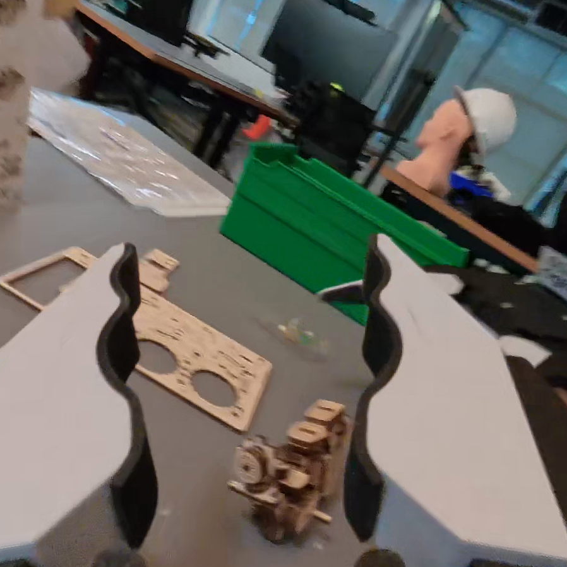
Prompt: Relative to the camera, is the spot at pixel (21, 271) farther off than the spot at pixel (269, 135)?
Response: no

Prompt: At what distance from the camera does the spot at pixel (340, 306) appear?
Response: Around 21.5 inches.

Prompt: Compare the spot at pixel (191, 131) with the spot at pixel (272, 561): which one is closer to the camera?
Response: The spot at pixel (272, 561) is the nearer one.

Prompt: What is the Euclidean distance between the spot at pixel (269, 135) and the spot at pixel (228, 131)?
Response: My estimate is 11.5 inches.

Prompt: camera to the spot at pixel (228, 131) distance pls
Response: The depth is 137.5 inches.

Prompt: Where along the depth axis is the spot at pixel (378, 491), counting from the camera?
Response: The camera is 2.8 inches from the spot at pixel (378, 491).

